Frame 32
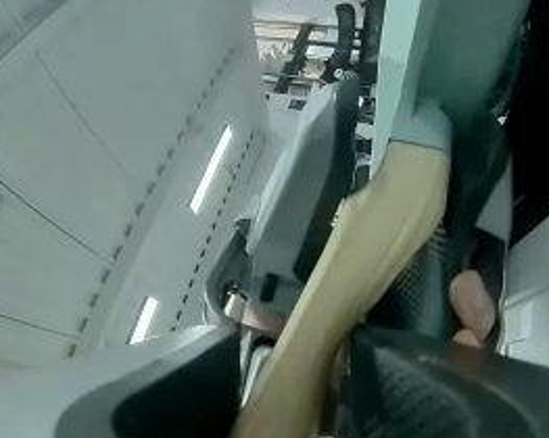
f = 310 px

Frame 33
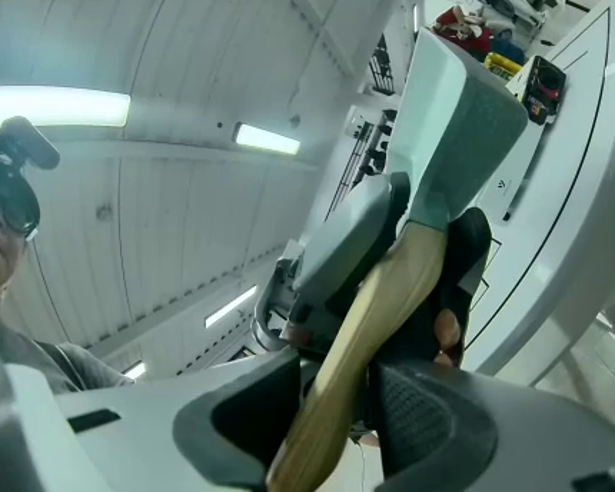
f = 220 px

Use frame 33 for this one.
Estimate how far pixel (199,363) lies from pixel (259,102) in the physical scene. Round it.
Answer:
about 422 cm
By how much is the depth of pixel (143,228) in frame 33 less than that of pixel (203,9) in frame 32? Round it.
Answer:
118 cm
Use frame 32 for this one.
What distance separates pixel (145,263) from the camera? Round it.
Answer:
about 302 cm
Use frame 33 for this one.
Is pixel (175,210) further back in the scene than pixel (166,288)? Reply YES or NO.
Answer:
NO
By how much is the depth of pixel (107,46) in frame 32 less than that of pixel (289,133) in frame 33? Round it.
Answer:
98 cm
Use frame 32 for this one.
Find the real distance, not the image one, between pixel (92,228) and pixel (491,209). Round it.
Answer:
about 273 cm
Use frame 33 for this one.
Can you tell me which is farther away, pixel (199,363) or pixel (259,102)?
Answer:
pixel (199,363)
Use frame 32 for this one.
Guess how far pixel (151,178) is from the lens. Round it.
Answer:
about 297 cm
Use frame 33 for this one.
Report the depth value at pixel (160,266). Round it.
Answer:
about 212 cm
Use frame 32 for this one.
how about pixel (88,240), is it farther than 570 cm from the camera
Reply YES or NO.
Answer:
NO
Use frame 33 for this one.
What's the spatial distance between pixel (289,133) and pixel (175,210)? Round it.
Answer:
about 189 cm
